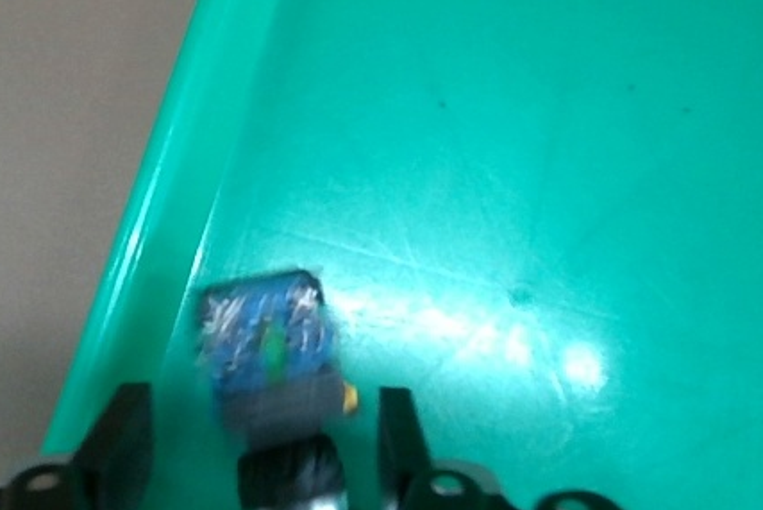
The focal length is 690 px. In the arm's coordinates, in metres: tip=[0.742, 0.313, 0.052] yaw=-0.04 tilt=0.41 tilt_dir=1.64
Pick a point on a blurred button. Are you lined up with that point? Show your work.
Blurred button: at (261, 342)
Going straight down, the gripper lands at: (274, 421)
Offset right in the image ≈ -0.004 m
Offset up in the image ≈ 0.020 m
Image right, in the arm's axes = (cos(yaw), sin(yaw)) = (cos(-0.04), sin(-0.04)) = (0.999, -0.040)
Image up, in the arm's axes = (-sin(yaw), cos(yaw)) = (0.040, 0.999)
Move = offset right × image right + offset up × image up = -0.004 × (0.999, -0.040) + 0.020 × (0.040, 0.999) = (-0.003, 0.020) m
Target = tip + move = (0.742, 0.313) + (-0.003, 0.020) = (0.739, 0.333) m
Length of the move = √((-0.003)² + 0.020²) = 0.02022 m
Lined up (within 0.02 m)? 0.02022 ≥ 0.02, so no
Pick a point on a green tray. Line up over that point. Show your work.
Green tray: at (168, 190)
Going straight down, the gripper lands at: (274, 421)
Offset right in the image ≈ -0.036 m
Offset up in the image ≈ 0.068 m
Image right, in the arm's axes = (cos(yaw), sin(yaw)) = (cos(-0.04), sin(-0.04)) = (0.999, -0.040)
Image up, in the arm's axes = (-sin(yaw), cos(yaw)) = (0.040, 0.999)
Move = offset right × image right + offset up × image up = -0.036 × (0.999, -0.040) + 0.068 × (0.040, 0.999) = (-0.033, 0.069) m
Target = tip + move = (0.742, 0.313) + (-0.033, 0.069) = (0.709, 0.382) m
Length of the move = √((-0.033)² + 0.069²) = 0.076 m
Lined up to begin with (within 0.02 m)? 0.076 ≥ 0.02, so no
